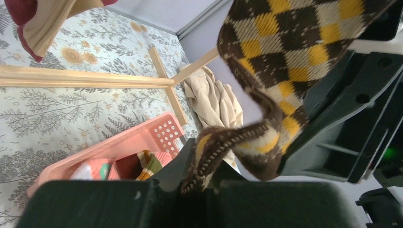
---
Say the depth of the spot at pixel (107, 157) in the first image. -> ~391 millimeters.
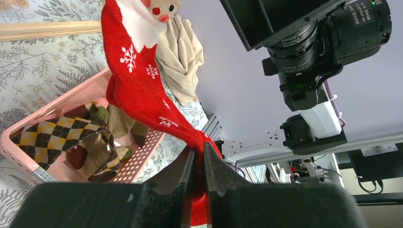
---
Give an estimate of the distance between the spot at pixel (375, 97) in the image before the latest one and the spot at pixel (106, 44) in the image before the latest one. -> ~558 millimeters.
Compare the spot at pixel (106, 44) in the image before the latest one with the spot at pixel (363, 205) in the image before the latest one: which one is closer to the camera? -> The spot at pixel (363, 205) in the image before the latest one.
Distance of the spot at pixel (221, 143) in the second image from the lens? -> ~652 millimeters.
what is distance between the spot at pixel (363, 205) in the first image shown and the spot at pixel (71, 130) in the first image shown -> ~601 millimeters.
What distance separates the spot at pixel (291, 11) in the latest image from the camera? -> ~163 millimeters.
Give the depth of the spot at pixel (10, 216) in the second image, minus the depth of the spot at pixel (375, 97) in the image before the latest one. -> -110 millimeters.
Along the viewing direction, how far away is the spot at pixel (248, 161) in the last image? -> ~970 millimeters.
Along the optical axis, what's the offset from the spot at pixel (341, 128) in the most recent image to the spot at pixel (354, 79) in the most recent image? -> ~249 millimeters.
